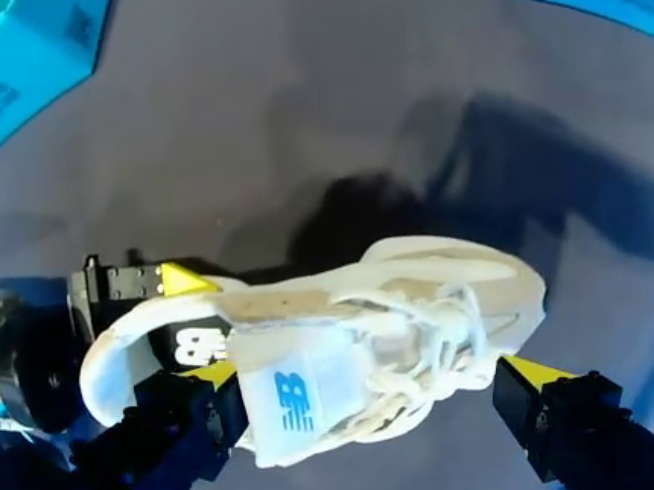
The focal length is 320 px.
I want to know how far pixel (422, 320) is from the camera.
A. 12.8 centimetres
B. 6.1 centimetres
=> A. 12.8 centimetres
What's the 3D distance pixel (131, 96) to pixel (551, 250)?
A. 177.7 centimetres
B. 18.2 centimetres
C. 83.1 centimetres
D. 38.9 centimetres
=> D. 38.9 centimetres
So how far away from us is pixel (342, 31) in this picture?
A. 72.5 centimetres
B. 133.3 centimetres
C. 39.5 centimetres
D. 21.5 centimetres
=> D. 21.5 centimetres
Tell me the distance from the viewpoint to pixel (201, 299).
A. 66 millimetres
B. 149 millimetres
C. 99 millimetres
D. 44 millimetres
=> B. 149 millimetres
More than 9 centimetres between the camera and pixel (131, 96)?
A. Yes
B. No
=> A. Yes
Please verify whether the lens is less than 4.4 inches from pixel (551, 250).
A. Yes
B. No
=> B. No
